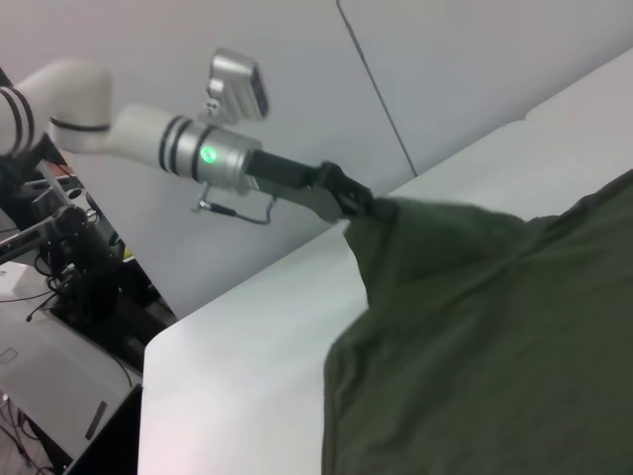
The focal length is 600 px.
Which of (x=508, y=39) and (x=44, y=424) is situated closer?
(x=508, y=39)

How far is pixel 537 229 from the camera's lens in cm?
54.3

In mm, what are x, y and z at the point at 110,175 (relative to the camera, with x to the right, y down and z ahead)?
(-266, -80, 757)

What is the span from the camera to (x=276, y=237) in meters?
0.833

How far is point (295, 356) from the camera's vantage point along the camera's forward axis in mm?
574

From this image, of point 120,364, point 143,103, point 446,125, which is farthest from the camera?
point 120,364

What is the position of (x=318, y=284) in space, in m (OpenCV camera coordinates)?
(-0.003, 0.051, 0.685)

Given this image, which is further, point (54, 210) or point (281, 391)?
point (54, 210)

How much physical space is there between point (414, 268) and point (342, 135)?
314 millimetres

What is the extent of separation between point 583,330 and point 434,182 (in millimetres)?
399

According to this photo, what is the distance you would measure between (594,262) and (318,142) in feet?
1.411

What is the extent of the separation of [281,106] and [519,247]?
0.384 m

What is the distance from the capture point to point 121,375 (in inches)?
75.07

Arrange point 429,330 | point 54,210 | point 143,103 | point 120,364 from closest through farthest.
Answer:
point 429,330
point 143,103
point 54,210
point 120,364

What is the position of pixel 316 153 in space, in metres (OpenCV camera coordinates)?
(-0.007, -0.116, 0.810)

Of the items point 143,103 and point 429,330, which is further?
point 143,103

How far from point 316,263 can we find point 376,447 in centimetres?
35.3

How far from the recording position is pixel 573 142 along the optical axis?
68.0 centimetres

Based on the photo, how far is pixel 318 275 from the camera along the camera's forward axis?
0.707 metres

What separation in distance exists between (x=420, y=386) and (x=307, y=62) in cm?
48.0

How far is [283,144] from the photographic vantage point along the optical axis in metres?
0.795

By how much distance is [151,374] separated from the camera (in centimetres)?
69.9

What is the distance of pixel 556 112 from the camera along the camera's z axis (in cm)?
78.2
